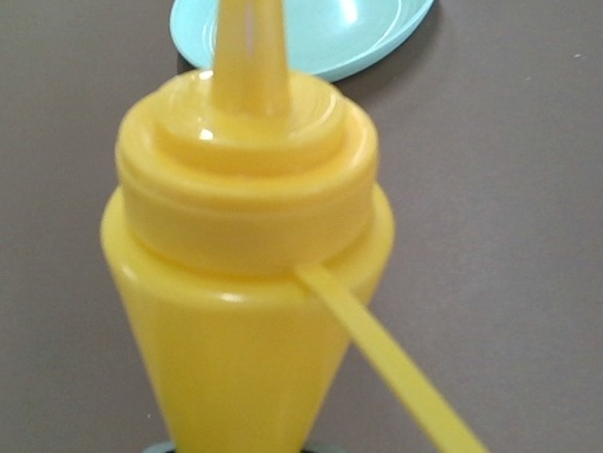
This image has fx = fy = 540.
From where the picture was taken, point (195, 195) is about 10.2 cm away.
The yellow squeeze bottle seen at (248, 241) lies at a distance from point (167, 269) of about 1.7 cm.
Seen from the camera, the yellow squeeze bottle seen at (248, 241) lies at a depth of 10.4 cm.
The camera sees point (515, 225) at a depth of 27.5 cm.
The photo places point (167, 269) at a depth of 10.7 cm.
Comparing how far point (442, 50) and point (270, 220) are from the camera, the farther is point (442, 50).
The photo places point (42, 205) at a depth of 36.1 cm.
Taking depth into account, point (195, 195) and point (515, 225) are 21.6 cm apart.
